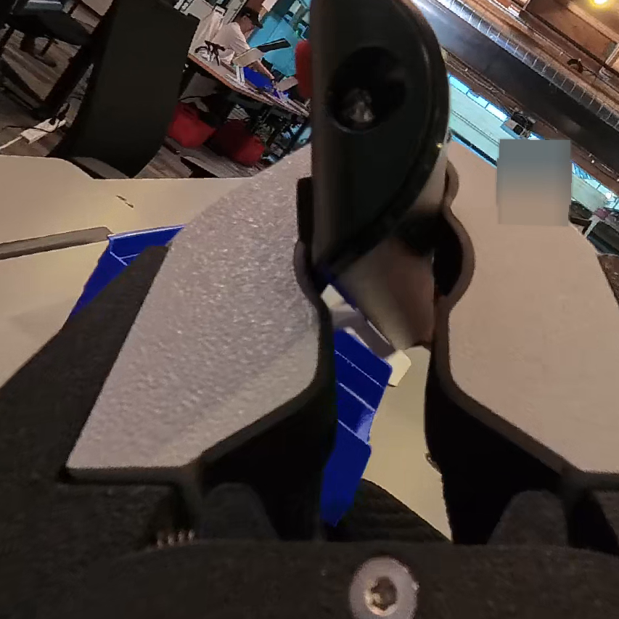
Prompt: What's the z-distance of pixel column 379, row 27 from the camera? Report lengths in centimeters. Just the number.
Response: 7.3

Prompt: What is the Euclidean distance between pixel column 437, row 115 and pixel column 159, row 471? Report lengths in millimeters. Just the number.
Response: 54

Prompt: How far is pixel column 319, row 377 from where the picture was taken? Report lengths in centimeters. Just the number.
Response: 7.7

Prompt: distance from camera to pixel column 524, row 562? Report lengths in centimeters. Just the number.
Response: 5.6

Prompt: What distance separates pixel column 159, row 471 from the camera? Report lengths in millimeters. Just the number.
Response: 70

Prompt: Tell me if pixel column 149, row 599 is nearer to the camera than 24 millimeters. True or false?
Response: False.

